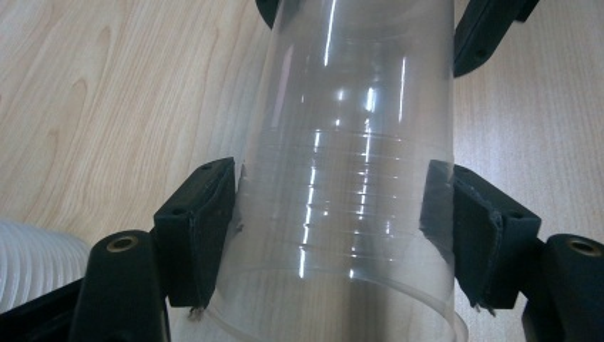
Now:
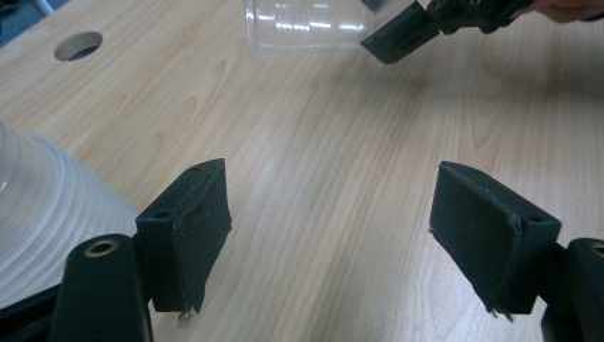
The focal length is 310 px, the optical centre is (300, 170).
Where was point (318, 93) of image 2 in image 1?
[221, 38]
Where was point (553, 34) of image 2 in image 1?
out of view
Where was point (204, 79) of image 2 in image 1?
[89, 53]
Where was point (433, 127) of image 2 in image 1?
hidden
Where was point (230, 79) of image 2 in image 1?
[118, 46]
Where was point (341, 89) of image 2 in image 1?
[245, 26]
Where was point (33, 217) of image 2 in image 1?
out of view
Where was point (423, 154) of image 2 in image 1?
hidden
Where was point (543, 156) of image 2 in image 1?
hidden
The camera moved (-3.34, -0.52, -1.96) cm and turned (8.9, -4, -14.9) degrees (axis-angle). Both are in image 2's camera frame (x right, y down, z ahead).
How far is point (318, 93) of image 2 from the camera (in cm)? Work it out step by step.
In image 1: (221, 38)
Lens distortion: small
With the camera's turn undone = (221, 38) rotated by (-8.9, 4, 14.9) degrees = (275, 81)
Shift in x = 275 - 318 = -43 px
Pixels from centre = 275 - 300 = -25 px
Depth = (focal length · move right - pixels from centre · move ahead) / shift = (310 · (-3.34) - (-25) · (-1.96)) / (-43) = (-1035.4 - 49) / (-43) = -1084.4 / (-43) = 25.2 cm
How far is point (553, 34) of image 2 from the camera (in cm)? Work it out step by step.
In image 1: out of view, so can't triangulate
Estimated depth ≈ 26.6 cm
